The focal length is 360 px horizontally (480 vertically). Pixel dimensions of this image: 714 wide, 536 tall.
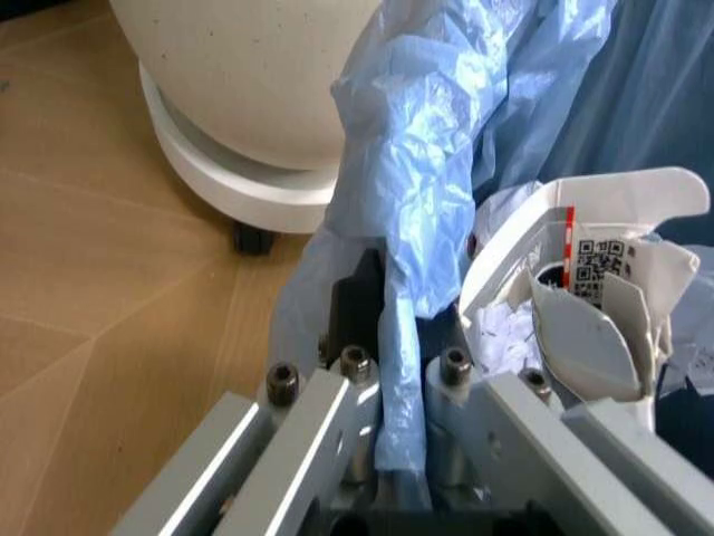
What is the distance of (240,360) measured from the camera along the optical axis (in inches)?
16.94

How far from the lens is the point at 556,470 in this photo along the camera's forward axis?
63mm

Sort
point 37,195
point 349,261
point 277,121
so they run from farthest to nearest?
point 37,195 → point 277,121 → point 349,261

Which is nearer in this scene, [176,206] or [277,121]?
[277,121]

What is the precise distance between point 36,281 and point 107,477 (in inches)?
7.93

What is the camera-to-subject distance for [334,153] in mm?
348

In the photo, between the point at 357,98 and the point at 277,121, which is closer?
the point at 357,98

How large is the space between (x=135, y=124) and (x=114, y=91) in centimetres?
6.1

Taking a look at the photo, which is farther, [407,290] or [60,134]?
[60,134]

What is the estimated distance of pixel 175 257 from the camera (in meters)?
0.462

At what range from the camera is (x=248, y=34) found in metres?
0.258

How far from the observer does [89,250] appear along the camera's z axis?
449 mm

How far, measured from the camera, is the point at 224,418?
0.258ft

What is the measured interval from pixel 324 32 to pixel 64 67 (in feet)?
1.674

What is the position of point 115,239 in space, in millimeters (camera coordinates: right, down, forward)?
(-304, -29, 458)

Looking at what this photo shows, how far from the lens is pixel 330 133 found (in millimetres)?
324

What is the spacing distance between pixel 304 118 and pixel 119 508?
1.118 ft

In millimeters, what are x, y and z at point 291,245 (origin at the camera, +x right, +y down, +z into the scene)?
(-84, -25, 493)

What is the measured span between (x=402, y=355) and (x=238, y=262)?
0.414 metres

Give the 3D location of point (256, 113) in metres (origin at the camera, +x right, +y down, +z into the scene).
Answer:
(-0.083, -0.100, 0.308)

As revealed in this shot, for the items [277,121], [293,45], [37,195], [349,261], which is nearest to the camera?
[349,261]

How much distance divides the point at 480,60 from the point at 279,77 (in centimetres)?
20.0

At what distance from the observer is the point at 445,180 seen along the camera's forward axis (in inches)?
4.39
